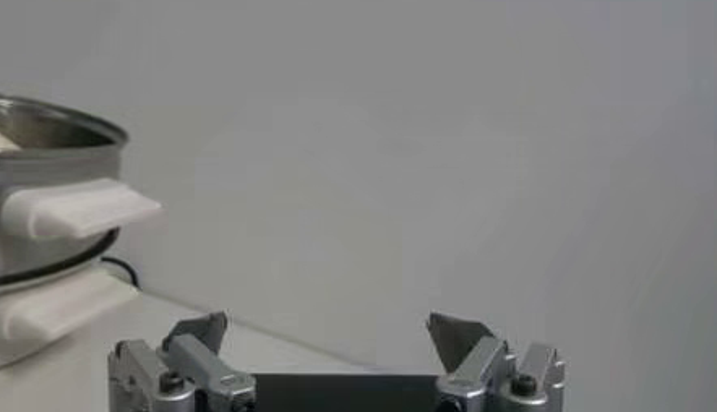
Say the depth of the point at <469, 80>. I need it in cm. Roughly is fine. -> approximately 53 centimeters
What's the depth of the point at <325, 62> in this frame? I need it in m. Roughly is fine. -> approximately 0.56 meters
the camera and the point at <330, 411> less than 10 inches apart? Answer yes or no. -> yes
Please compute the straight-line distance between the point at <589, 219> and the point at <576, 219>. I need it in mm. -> approximately 11 millimeters
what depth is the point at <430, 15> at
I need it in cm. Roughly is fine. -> approximately 53 centimeters
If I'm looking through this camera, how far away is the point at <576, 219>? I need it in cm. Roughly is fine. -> approximately 52 centimeters
